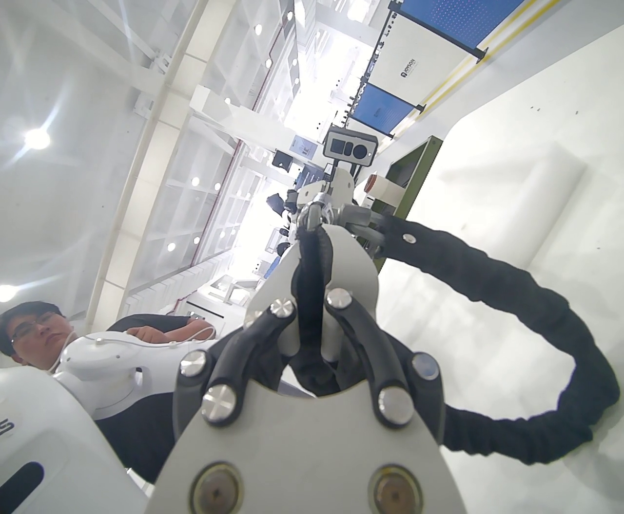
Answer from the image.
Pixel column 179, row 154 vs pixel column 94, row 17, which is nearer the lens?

pixel column 94, row 17

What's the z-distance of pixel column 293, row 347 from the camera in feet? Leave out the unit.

0.3

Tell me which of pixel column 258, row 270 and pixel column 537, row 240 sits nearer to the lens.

pixel column 537, row 240

